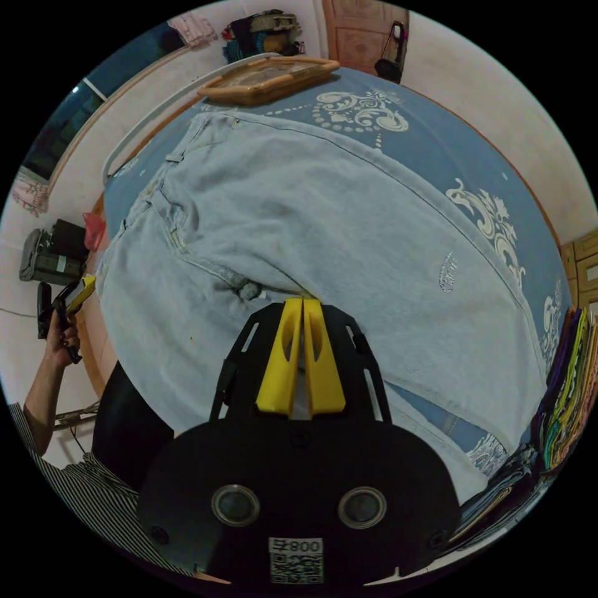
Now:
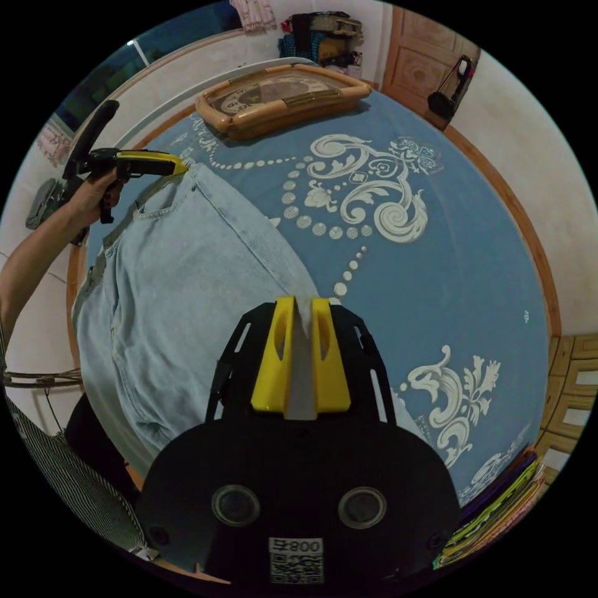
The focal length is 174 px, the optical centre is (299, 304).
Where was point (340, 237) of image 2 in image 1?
[363, 131]
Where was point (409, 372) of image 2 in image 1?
[445, 191]
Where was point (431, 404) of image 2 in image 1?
[473, 216]
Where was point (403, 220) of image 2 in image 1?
[394, 123]
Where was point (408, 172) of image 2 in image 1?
[385, 103]
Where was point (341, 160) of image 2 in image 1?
[341, 102]
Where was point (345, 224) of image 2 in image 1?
[362, 126]
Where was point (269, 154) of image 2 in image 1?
[290, 105]
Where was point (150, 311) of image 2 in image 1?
[224, 195]
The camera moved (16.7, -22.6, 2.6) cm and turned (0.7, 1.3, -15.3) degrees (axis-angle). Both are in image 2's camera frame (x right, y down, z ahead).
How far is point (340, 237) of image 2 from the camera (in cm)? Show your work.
Same point in image 1: (363, 131)
Lens distortion: too large to triangulate
Depth ≈ 23.0 cm
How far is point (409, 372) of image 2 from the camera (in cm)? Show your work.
Same point in image 1: (445, 191)
Lens distortion: too large to triangulate
Depth ≈ 20.2 cm
